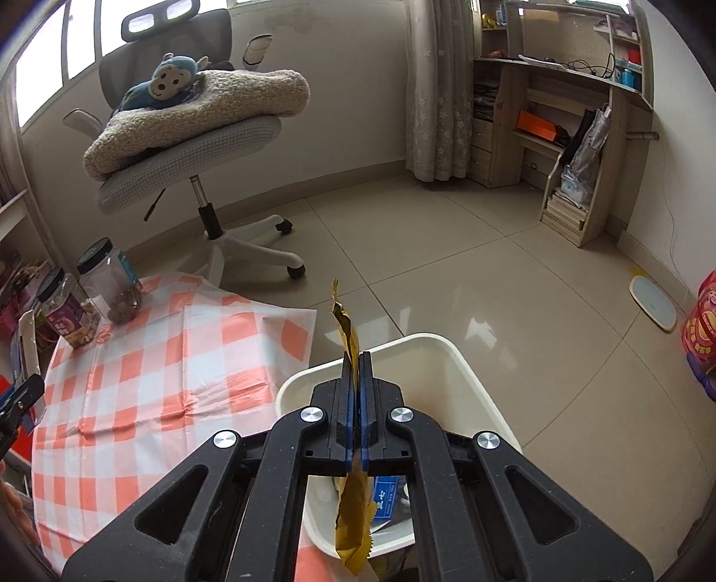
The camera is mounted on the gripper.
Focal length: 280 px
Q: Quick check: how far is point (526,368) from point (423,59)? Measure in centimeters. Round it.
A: approximately 121 cm
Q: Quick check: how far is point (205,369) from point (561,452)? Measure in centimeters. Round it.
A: approximately 68 cm
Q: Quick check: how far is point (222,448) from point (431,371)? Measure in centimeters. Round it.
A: approximately 33 cm
